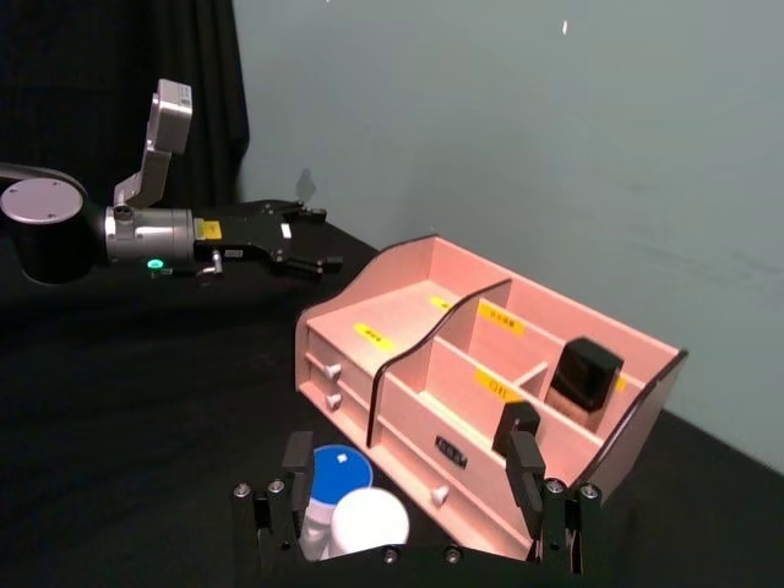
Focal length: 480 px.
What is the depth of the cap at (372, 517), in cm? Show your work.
Actual span ≈ 3.3 cm
Edge pixels: (331, 525), (405, 512)
Span in the image = √((405 - 331)² + (525 - 512)²) = 75 px
Distance from the camera = focal length · actual span / span in the image = 480 · 3.3 / 75 = 21.1 cm
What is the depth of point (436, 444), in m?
0.366
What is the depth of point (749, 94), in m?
0.419
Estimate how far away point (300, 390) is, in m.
0.496
